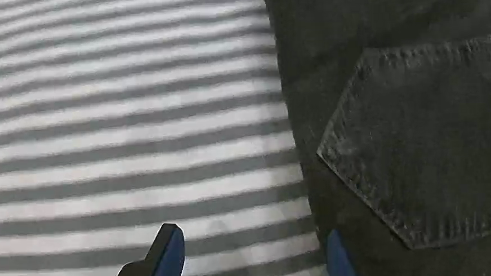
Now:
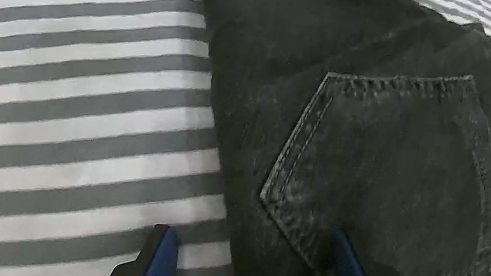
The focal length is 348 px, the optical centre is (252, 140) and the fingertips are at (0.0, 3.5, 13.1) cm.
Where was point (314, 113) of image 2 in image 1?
[355, 85]
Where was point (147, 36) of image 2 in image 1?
[226, 58]
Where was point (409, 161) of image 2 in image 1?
[445, 115]
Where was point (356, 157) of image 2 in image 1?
[395, 116]
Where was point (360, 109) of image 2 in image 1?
[395, 76]
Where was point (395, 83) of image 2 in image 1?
[424, 51]
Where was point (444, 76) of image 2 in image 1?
[469, 38]
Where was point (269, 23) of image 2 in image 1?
[315, 24]
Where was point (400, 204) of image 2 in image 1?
[442, 150]
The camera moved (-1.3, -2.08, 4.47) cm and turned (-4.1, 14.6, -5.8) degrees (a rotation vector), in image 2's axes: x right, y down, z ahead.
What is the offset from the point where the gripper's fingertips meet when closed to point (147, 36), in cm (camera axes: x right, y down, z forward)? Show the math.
In image 1: (226, 58)
Lens distortion: too large to triangulate
Depth ~ 14.3 cm
Right of the camera ~ -4.6 cm
Down from the camera ~ -4.5 cm
Offset = (right, down, depth) - fingertips = (-4.6, -4.5, 14.3) - (0.0, 3.5, 13.1) = (-4.6, -8.0, 1.2) cm
Between the fingers? no
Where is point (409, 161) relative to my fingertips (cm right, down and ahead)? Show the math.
In image 1: (445, 115)
Lens distortion: too large to triangulate
Depth ~ 14.6 cm
Right of the camera ~ 7.1 cm
Down from the camera ~ 1.0 cm
Offset = (right, down, depth) - fingertips = (7.1, 1.0, 14.6) - (0.0, 3.5, 13.1) = (7.1, -2.5, 1.5) cm
Between the fingers? no
